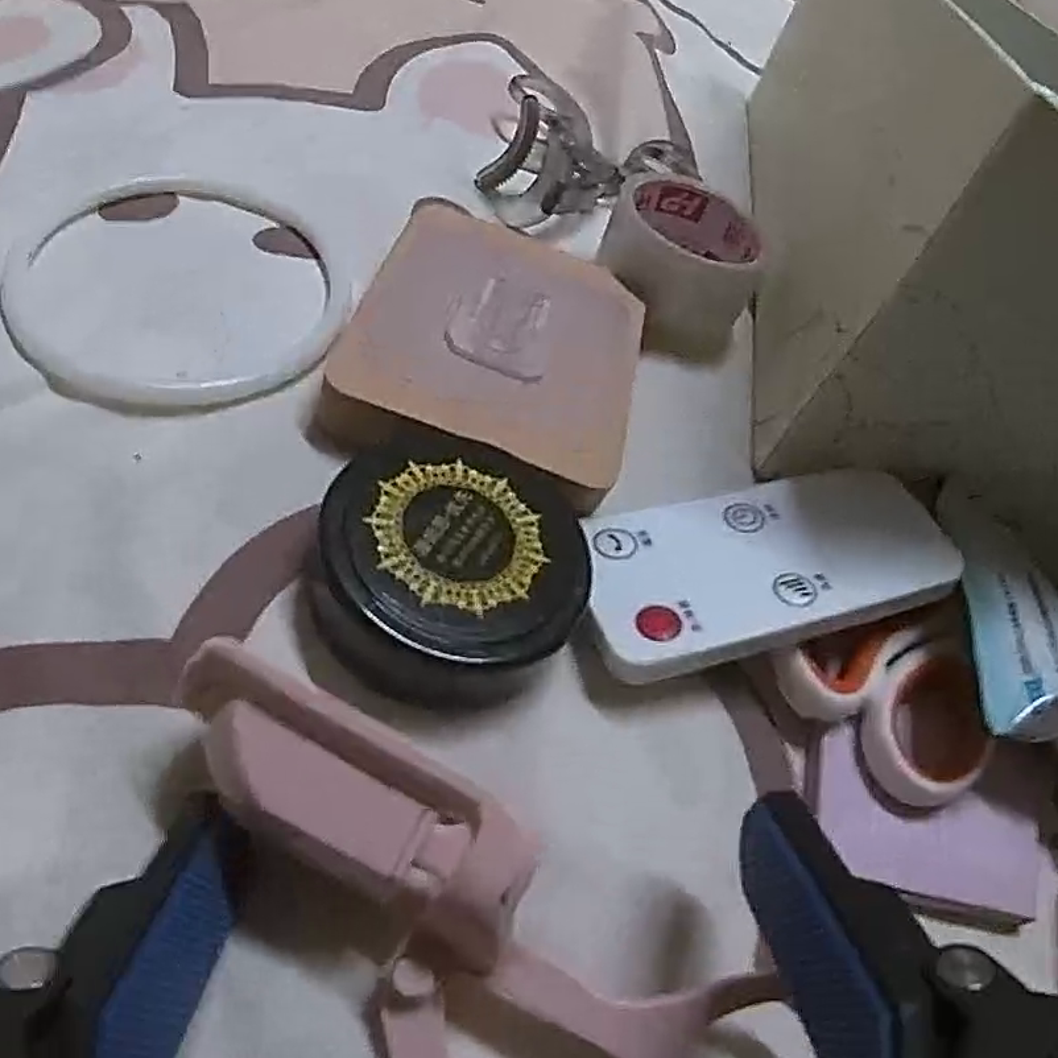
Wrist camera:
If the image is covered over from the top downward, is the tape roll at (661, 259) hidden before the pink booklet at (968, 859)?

Yes

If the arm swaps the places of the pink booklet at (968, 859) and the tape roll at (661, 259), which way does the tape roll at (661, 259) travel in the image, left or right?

Right

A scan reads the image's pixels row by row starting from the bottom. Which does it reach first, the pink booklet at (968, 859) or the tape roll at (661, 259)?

The pink booklet

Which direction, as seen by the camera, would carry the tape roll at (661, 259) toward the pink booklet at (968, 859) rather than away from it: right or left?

Right

